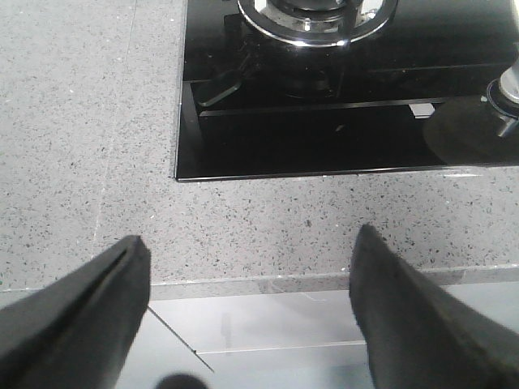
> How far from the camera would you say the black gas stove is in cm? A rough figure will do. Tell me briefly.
Approximately 39 cm.
